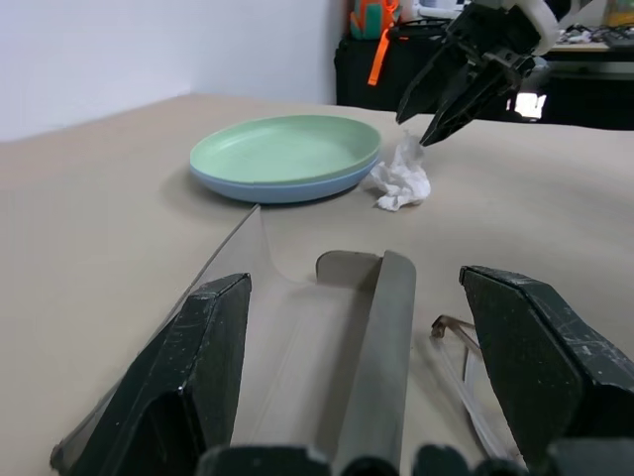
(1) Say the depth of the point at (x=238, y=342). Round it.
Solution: Approximately 9cm.
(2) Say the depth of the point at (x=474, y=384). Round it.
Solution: Approximately 17cm.
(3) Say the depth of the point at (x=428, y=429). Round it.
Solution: Approximately 15cm.
